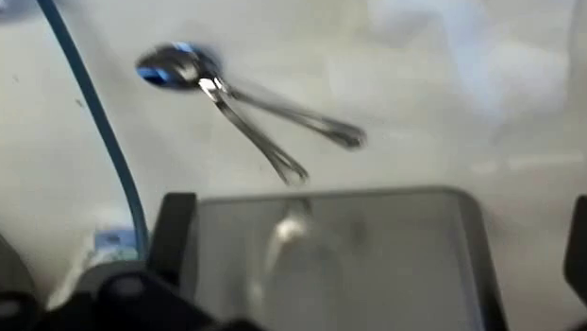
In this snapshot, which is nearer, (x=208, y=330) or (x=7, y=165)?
(x=208, y=330)

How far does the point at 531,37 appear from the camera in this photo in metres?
0.430

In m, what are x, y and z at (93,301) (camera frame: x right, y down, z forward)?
(-0.033, 0.022, 0.112)

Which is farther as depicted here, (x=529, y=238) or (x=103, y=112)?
(x=529, y=238)

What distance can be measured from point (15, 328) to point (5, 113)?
0.420 metres

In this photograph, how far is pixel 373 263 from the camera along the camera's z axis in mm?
499

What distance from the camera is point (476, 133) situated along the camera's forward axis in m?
0.491

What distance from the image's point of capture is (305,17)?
1.399 ft

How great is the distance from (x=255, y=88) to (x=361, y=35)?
0.081 m

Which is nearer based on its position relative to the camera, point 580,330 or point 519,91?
point 519,91

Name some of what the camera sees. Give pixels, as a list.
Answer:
- blue cable (58, 26)

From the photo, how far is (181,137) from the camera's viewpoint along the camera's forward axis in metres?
0.499

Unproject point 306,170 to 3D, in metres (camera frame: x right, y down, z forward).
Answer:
(0.009, 0.004, 0.522)

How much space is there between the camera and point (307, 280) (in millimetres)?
498

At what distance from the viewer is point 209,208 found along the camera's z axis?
21.44 inches

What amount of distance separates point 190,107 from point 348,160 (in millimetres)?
123

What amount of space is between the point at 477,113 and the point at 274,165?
14.9 centimetres

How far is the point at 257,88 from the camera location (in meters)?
0.466
